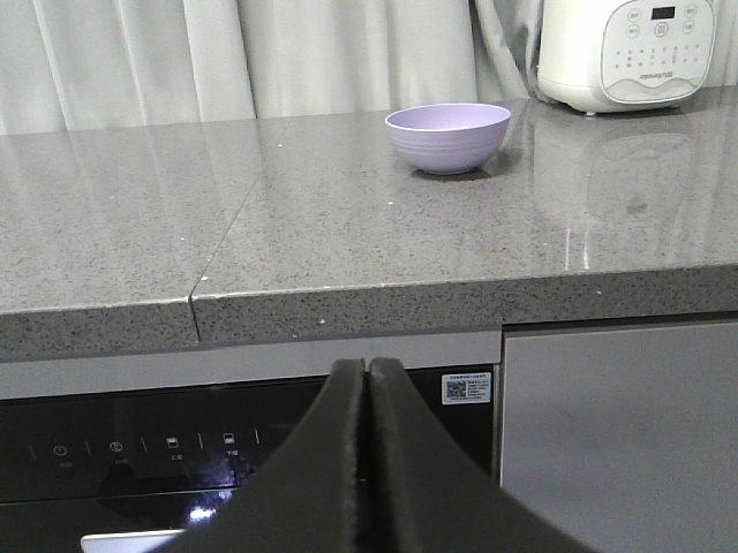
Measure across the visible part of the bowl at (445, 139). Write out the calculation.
Actual size ≈ 11.4 cm
Edges: (393, 142), (504, 136)
Apparent size = √((504 − 393)² + (142 − 136)²) = 111 px
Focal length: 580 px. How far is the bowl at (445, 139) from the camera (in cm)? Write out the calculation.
Depth = focal length × actual size ÷ apparent size = 580 × 11.4 ÷ 111 = 59.6 cm
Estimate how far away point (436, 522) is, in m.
0.07
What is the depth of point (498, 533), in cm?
6.3
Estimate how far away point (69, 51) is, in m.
0.95
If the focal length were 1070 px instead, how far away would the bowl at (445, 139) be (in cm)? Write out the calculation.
Depth = focal length × actual size ÷ apparent size = 1070 × 11.4 ÷ 111 = 109.9 cm
